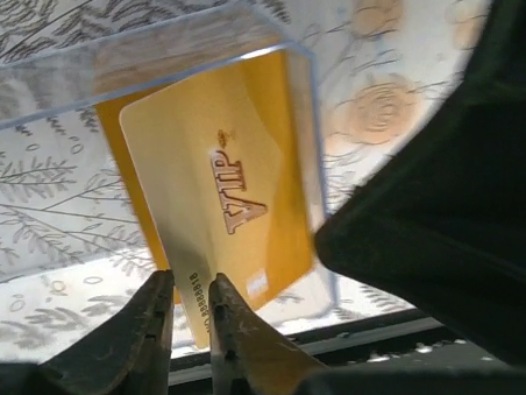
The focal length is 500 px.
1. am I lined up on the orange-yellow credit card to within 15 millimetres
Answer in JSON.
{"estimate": false}
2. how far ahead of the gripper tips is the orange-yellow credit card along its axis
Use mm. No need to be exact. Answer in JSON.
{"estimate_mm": 25}
